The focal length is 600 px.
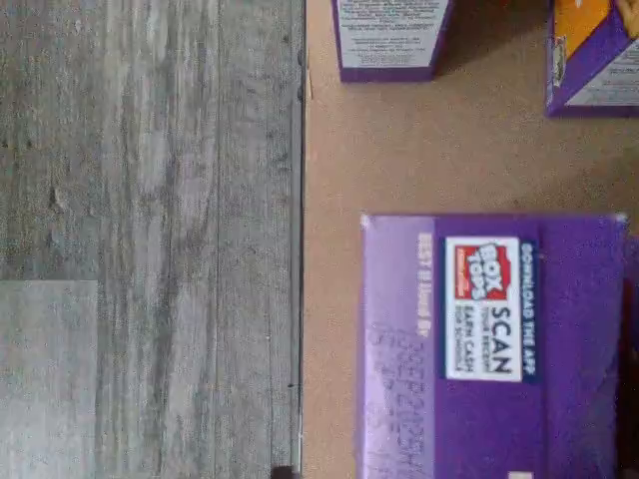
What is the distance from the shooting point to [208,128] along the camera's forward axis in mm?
389

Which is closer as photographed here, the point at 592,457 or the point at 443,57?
the point at 592,457

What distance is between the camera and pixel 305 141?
31.7 cm

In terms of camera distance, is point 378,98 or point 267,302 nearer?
point 378,98

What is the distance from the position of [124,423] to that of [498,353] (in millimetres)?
330

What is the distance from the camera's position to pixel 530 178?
0.31 meters

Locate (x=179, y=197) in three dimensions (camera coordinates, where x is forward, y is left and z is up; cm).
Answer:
(38.7, 9.6, 3.4)

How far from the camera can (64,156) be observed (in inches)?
15.45

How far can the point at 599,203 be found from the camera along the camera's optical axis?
304mm

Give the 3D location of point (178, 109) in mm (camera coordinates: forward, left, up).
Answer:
(391, 97, 91)

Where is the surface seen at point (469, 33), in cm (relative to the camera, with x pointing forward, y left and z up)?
(31.0, -7.3, 11.1)

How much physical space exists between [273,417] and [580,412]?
29.4 centimetres

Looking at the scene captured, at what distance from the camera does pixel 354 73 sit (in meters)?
0.30

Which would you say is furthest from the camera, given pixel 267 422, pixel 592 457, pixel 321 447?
pixel 267 422

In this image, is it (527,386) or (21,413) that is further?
(21,413)

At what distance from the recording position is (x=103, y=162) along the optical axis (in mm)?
391

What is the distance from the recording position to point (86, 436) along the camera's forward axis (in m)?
0.38

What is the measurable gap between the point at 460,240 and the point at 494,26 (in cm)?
24.1

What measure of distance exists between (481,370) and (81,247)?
0.34m

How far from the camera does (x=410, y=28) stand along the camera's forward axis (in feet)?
0.81

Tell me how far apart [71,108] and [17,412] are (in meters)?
0.20

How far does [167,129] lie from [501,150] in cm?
21.1

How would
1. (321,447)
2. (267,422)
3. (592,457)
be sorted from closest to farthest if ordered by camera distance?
(592,457)
(321,447)
(267,422)
